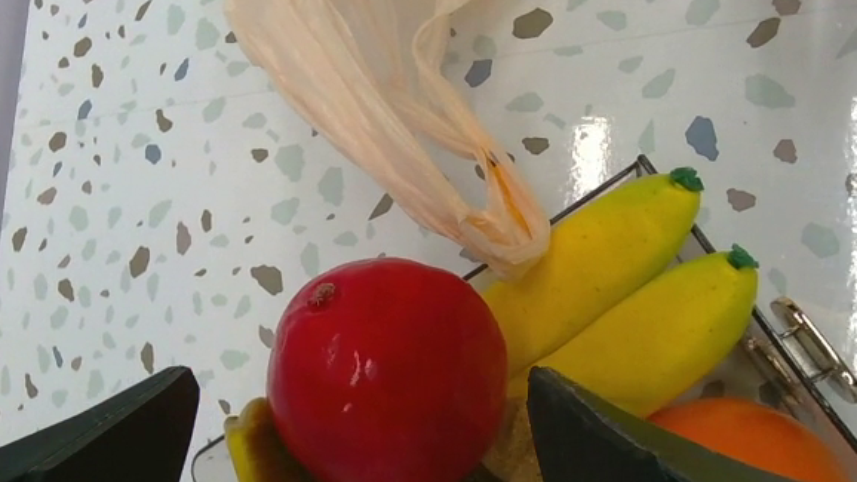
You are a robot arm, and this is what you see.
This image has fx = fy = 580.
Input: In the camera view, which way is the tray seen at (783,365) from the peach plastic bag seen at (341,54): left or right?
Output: Right
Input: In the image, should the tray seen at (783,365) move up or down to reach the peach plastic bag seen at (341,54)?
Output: Up
